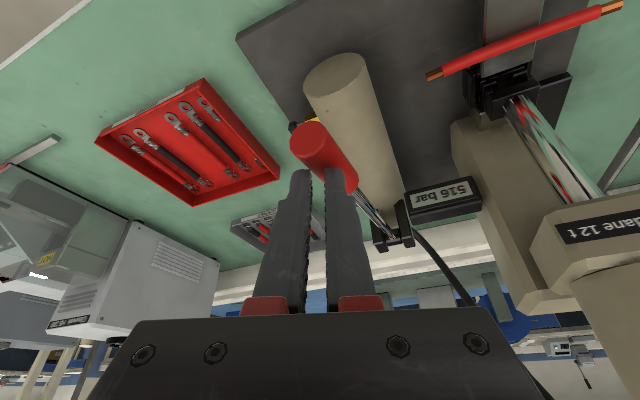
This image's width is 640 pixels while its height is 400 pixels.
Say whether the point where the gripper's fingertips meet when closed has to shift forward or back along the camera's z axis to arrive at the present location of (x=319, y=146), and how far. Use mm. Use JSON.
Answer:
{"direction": "back", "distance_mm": 21}

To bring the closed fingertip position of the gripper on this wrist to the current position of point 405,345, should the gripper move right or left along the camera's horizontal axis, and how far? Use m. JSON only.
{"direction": "right", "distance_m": 0.018}

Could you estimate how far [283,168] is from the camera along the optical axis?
0.49 m

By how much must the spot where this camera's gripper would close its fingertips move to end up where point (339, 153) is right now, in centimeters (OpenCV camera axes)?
(1.3, -1.7, -0.1)

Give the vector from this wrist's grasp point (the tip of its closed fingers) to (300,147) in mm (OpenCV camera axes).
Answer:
(-10, -18, -16)

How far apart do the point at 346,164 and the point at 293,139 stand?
42 mm

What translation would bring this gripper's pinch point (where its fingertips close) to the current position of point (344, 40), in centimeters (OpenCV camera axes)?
(2.8, -16.4, 13.1)

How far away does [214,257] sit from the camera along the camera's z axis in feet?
2.65

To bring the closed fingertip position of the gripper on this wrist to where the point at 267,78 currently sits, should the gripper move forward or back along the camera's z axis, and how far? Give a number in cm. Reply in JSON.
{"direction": "forward", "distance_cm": 16.5}

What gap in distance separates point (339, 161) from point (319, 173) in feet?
0.05

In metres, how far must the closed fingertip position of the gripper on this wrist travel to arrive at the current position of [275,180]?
0.32

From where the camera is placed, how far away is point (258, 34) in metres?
0.29

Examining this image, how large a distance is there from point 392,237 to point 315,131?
0.960 feet

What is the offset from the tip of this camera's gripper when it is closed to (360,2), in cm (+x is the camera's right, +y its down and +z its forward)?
(4.1, -18.5, 10.2)

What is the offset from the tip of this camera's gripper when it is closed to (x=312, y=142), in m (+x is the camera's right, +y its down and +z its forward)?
(-0.003, -0.020, -0.018)

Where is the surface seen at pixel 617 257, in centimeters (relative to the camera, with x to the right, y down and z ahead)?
(19.3, 3.7, 17.5)

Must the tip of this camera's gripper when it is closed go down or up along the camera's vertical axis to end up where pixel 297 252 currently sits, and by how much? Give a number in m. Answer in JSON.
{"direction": "down", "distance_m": 0.031}

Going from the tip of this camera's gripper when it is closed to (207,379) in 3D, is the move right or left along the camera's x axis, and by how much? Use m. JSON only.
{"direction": "left", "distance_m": 0.020}

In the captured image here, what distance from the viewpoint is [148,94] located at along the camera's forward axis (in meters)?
0.36

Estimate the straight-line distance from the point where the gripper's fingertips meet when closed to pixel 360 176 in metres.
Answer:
0.22
